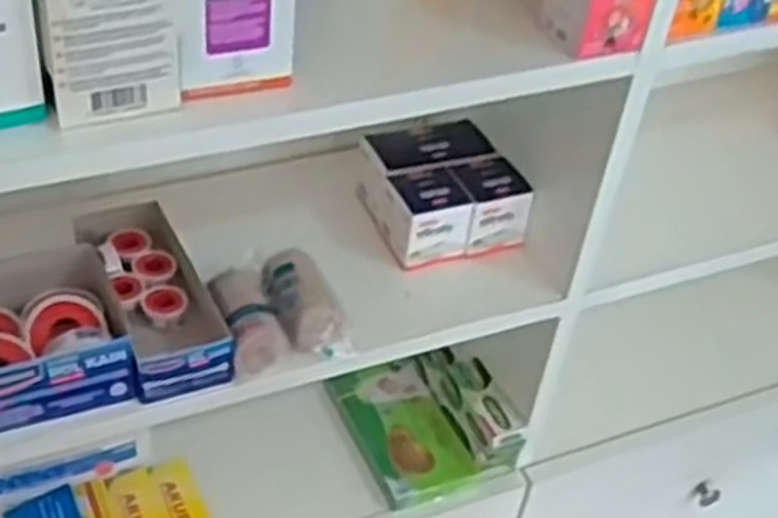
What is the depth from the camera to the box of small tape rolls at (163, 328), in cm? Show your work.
Edges: (122, 206), (195, 392)
Physical size across the view ≈ 14.9 cm
Size in pixels = √((195 − 122)² + (392 − 206)²) = 200 px
Focal length ≈ 1060 px
Depth = focal length × physical size ÷ size in pixels = 1060 × 14.9 ÷ 200 = 79.0 cm
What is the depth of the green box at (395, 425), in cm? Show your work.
Edges: (370, 367), (442, 496)
Physical size across the view ≈ 14.2 cm
Size in pixels = √((442 − 370)² + (496 − 367)²) = 148 px
Depth = focal length × physical size ÷ size in pixels = 1060 × 14.2 ÷ 148 = 101.7 cm
